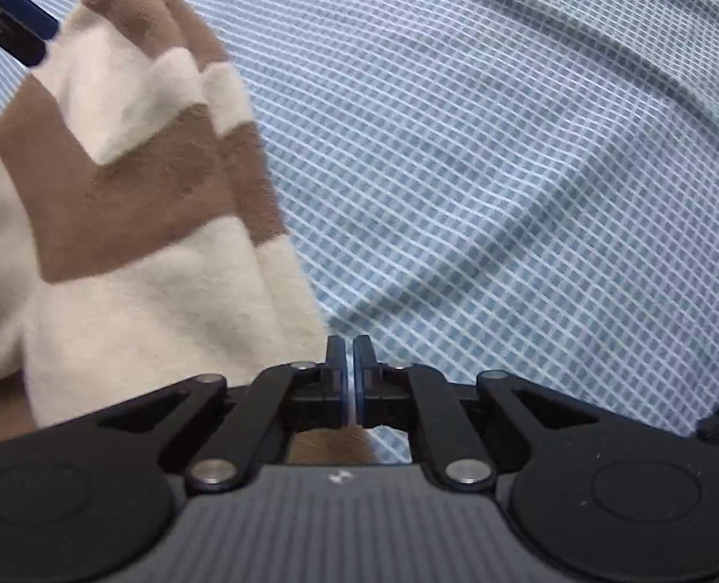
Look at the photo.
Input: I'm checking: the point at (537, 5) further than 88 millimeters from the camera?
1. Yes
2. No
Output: 1
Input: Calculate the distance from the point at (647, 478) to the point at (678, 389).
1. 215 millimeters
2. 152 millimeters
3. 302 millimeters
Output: 2
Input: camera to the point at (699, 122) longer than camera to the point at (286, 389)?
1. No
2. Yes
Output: 2
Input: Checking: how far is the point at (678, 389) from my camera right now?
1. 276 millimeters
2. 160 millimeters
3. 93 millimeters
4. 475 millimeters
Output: 2
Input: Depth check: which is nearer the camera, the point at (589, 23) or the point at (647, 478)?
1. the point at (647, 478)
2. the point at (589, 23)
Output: 1
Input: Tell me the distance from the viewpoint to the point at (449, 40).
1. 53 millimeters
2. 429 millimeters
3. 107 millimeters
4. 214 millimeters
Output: 4
